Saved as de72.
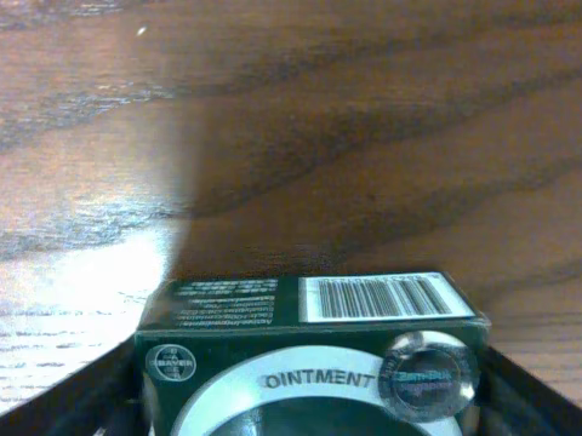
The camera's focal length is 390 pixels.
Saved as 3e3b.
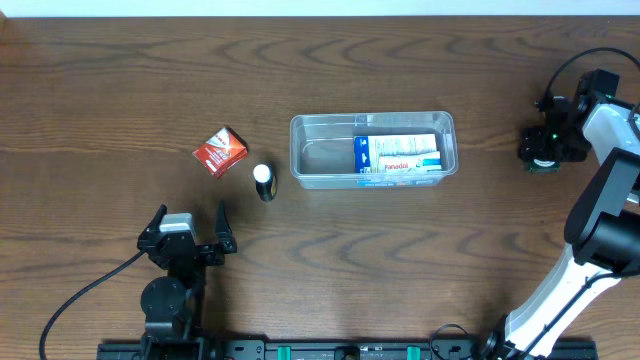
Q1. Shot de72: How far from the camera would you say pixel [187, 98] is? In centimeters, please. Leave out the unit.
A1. 8.1

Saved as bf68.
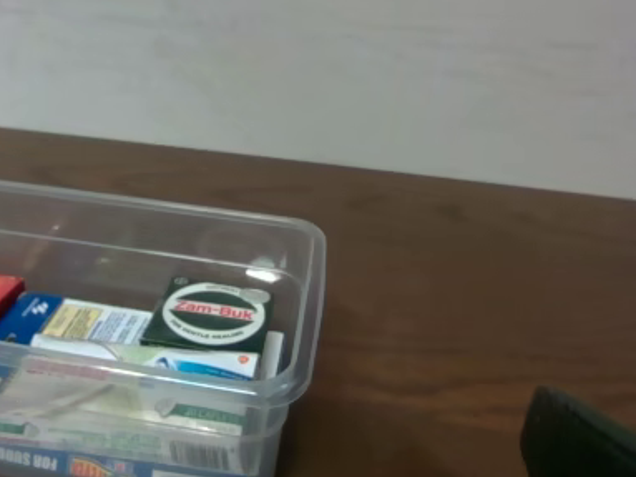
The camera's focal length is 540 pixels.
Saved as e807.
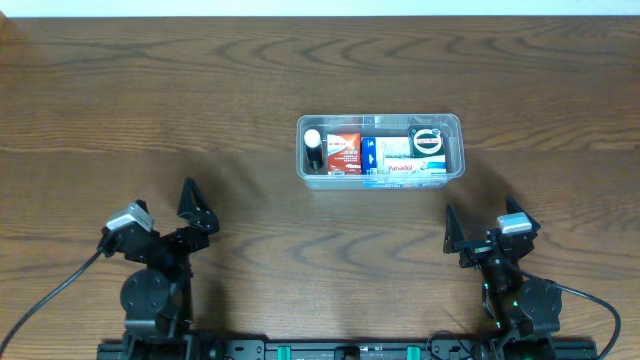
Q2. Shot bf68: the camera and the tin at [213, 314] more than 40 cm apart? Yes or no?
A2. no

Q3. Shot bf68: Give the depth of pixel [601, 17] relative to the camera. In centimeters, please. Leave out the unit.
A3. 53.0

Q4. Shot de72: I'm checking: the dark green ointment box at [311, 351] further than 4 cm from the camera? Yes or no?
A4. yes

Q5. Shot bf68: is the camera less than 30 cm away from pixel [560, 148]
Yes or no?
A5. no

